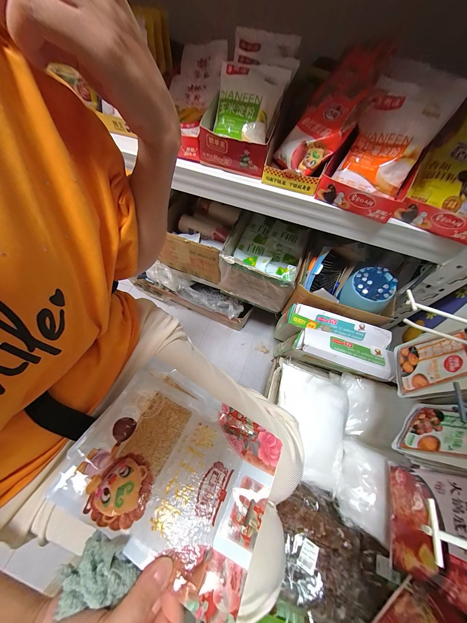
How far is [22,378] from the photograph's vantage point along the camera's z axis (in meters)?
0.176

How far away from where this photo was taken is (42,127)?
0.542 feet

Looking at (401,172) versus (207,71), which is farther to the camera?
(207,71)

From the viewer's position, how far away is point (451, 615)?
27.2cm

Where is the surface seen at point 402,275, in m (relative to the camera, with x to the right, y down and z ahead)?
(0.485, -0.104, 0.592)

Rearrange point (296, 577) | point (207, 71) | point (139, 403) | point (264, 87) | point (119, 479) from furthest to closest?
point (207, 71) > point (264, 87) > point (296, 577) > point (139, 403) > point (119, 479)

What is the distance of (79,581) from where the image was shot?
18.3cm

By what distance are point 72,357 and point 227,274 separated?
470mm

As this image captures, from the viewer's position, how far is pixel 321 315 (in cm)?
56.1

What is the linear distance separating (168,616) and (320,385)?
42.8 cm

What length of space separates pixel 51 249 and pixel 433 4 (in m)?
0.473

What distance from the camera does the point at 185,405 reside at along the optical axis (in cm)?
28.8

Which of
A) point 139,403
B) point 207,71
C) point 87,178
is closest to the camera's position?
point 87,178

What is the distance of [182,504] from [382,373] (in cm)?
47.1

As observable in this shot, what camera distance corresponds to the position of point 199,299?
2.595ft

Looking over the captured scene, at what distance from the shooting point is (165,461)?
0.243 m

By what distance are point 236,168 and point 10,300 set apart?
1.537 feet

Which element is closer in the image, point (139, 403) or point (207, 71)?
point (139, 403)

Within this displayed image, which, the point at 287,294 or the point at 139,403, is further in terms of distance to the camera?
the point at 287,294

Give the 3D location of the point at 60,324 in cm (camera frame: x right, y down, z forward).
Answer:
(-16.7, 1.3, 20.0)

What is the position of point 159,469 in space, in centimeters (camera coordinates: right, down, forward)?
(-8.5, 18.1, 23.8)

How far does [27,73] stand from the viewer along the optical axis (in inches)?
5.87

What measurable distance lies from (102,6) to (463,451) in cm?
56.8
